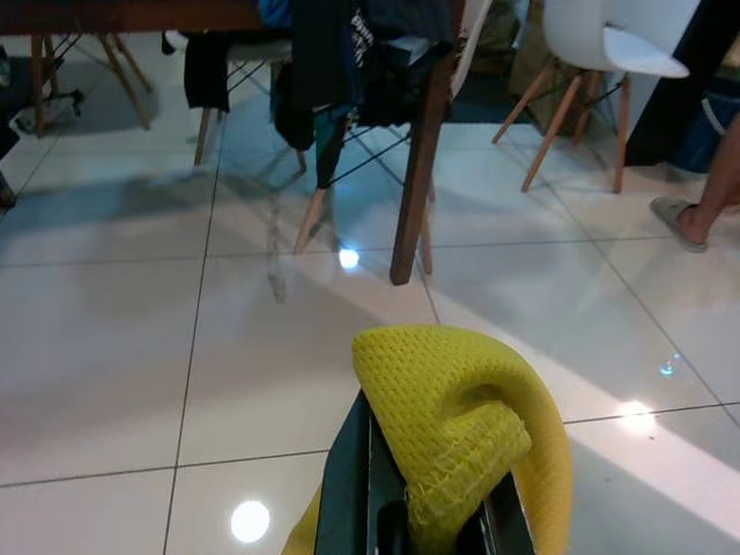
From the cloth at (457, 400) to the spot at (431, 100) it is 85.8 centimetres.
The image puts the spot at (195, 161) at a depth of 152.7 centimetres.
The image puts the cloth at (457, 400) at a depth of 7.4 centimetres.
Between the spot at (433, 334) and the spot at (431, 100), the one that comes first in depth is the spot at (433, 334).
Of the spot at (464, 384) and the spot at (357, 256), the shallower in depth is the spot at (464, 384).
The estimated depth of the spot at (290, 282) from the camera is 117.0 centimetres.
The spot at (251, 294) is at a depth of 113.5 centimetres.
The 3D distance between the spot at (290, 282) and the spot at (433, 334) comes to 110.9 centimetres.
